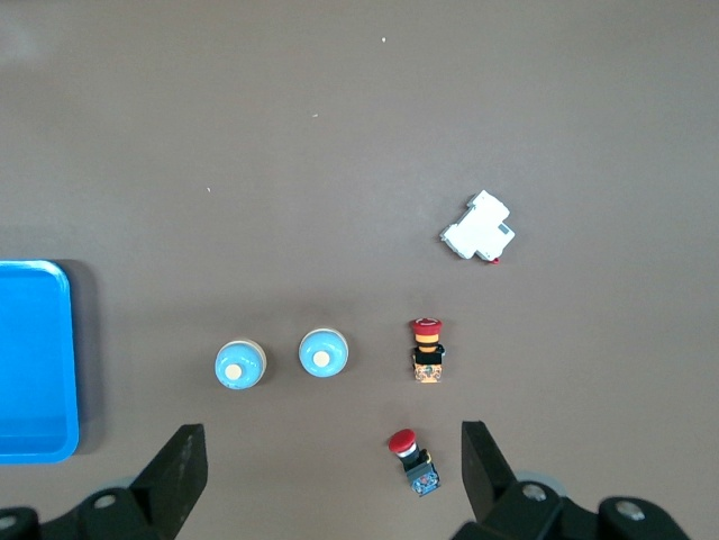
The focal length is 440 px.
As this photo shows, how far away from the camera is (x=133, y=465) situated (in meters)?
0.58

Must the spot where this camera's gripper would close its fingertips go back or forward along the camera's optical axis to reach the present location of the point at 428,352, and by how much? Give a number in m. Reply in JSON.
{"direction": "forward", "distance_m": 0.382}

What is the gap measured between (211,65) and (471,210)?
37.8 centimetres

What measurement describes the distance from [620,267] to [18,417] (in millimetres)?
823

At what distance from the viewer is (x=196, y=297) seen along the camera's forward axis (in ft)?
1.87

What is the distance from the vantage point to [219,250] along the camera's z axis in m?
0.57

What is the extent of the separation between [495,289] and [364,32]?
36.9 cm

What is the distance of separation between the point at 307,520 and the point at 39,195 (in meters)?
0.56

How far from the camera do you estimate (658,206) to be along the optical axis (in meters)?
0.55

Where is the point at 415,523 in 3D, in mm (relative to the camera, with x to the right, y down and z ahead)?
(72, 341, 584)

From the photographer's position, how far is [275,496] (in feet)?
1.92

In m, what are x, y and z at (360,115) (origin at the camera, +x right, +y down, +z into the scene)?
(-0.003, -0.200, 0.554)

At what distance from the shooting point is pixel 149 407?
580 mm

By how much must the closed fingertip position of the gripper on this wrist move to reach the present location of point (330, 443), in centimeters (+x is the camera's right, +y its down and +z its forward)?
(-3.1, 17.0, 41.6)

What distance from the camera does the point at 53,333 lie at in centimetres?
57.3

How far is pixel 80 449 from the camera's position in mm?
585

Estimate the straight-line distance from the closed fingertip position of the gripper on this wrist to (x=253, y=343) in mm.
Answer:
422

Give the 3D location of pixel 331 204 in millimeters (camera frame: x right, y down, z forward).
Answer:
(-39, -87, 561)

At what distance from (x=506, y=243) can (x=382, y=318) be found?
181mm

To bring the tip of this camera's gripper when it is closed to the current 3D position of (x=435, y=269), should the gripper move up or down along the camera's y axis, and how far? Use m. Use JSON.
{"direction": "up", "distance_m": 0.063}

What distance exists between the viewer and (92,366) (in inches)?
22.75

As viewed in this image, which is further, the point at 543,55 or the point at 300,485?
the point at 300,485

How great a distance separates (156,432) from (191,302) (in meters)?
0.18
